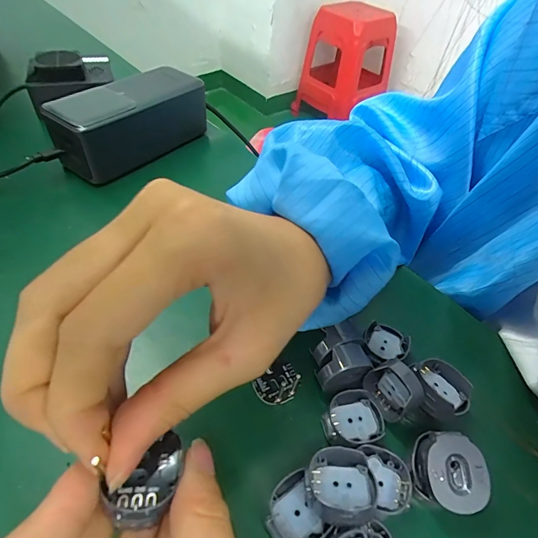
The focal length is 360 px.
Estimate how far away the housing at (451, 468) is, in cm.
15.5
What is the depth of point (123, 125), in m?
0.284
